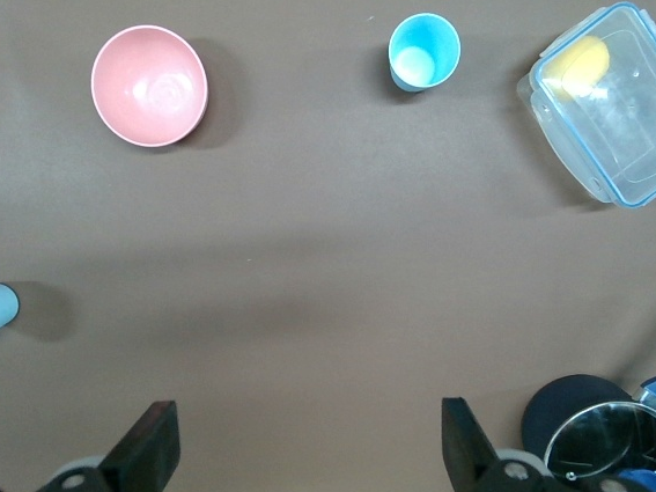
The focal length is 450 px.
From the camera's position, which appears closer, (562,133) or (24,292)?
(562,133)

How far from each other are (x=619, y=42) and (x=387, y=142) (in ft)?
0.937

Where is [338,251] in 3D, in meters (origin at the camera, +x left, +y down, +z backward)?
(-0.014, 0.007, -0.590)

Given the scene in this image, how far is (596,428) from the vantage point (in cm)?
58.3

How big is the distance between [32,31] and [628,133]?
2.410 ft

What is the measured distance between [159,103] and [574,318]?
61.0 cm

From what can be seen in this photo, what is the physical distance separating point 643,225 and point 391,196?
0.332 metres

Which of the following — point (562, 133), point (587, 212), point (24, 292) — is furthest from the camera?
point (24, 292)

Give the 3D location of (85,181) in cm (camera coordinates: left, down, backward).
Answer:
(31.7, -8.5, -59.0)

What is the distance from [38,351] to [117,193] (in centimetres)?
25.1

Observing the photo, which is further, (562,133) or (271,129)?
(271,129)

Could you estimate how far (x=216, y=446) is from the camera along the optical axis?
640 mm

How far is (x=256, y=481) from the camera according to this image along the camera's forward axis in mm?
646

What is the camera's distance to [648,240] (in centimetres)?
56.9

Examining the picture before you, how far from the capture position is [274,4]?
546 millimetres

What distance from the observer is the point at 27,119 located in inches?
22.89

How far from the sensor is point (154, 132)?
1.821 feet

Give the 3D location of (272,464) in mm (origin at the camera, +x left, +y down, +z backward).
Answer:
(79, 312, -641)

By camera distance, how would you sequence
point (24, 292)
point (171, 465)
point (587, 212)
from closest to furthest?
1. point (171, 465)
2. point (587, 212)
3. point (24, 292)

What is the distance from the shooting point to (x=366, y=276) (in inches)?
23.35

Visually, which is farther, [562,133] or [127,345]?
[127,345]

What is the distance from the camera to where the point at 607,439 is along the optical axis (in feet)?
1.922

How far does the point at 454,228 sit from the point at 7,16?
62.1 centimetres
